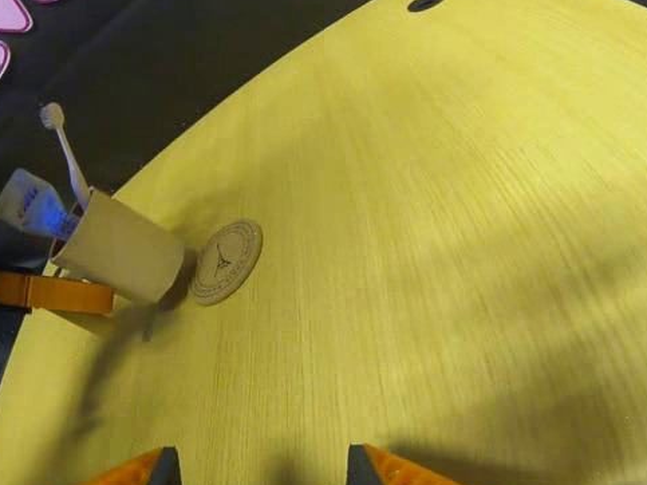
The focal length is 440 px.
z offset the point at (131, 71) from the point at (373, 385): 349 mm
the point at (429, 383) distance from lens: 189 mm
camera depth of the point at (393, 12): 475 mm
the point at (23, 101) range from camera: 522 mm
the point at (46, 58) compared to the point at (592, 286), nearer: the point at (592, 286)
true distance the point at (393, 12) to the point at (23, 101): 562 mm
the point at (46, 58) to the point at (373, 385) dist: 640 mm
